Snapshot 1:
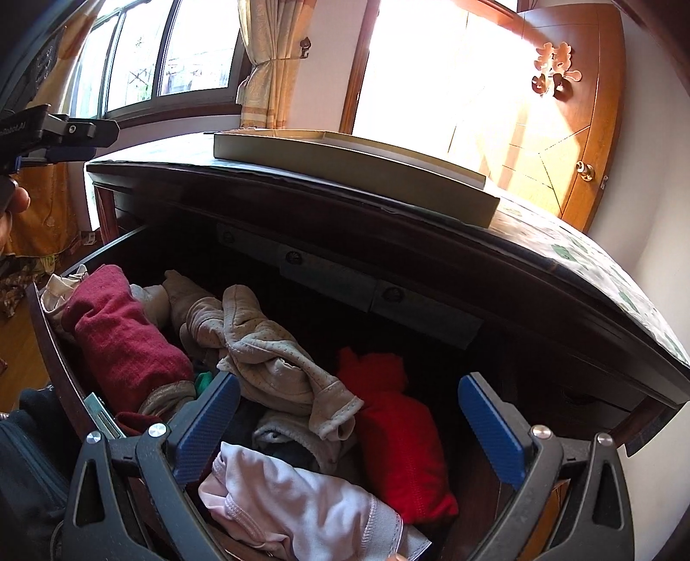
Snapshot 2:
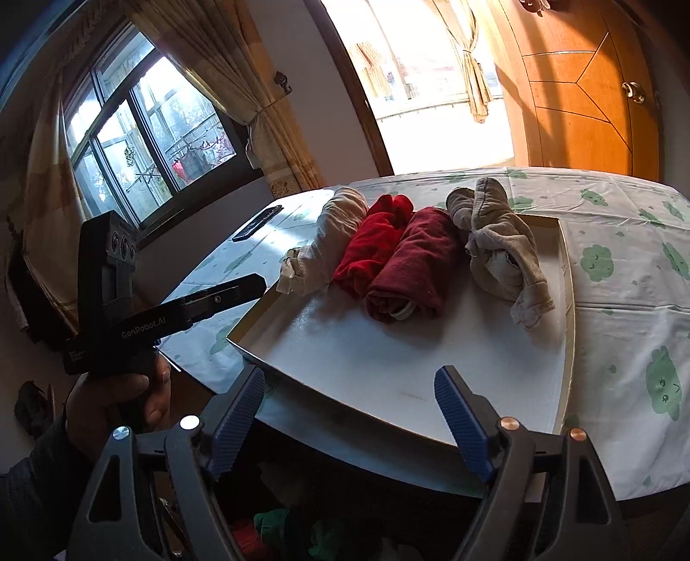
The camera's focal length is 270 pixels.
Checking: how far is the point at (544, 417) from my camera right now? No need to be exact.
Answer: about 5 inches
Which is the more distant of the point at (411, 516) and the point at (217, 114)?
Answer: the point at (217, 114)
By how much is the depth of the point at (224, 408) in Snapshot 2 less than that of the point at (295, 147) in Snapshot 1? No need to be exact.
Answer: 4 inches
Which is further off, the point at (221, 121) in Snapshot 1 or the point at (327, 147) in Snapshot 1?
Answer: the point at (221, 121) in Snapshot 1
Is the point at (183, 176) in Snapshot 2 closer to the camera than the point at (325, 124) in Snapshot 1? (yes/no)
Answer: no
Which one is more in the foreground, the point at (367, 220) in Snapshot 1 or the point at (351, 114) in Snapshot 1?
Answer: the point at (367, 220) in Snapshot 1
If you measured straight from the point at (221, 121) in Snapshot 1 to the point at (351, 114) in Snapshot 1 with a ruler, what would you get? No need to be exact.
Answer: about 24 inches
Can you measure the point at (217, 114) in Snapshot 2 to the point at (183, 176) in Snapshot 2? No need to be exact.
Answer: about 18 inches
